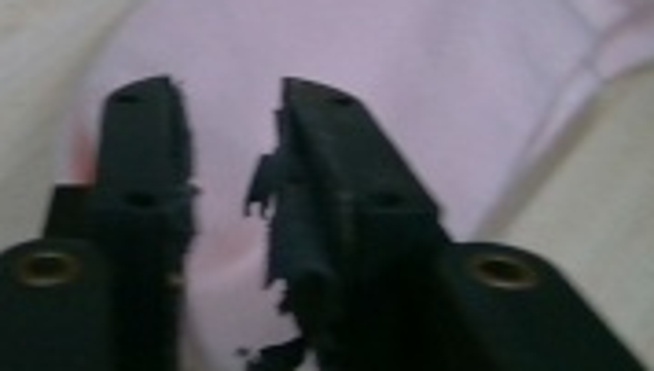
Tell me how far into the scene point (641, 12) sits, measured from the camera.
=> About 19.9cm.
Tell me how far into the scene point (45, 78) sits, measured from the camera.
=> About 15.8cm.
Tell me how far into the scene point (93, 49) sits, measured from the camera.
=> About 16.3cm.
Tell me how far into the scene point (490, 343) sits, measured from the camera.
=> About 6.6cm.
Tell me how far into the scene point (556, 64) sits, measured from the camera.
=> About 18.0cm.
Tell me how far into the scene point (376, 167) sits, measured from the camera.
=> About 8.3cm.
i need the depth for point (42, 281)
=> 6.6cm.
I need the actual distance from point (641, 12) to point (42, 281), not the on-screen one.
=> roughly 17.1cm
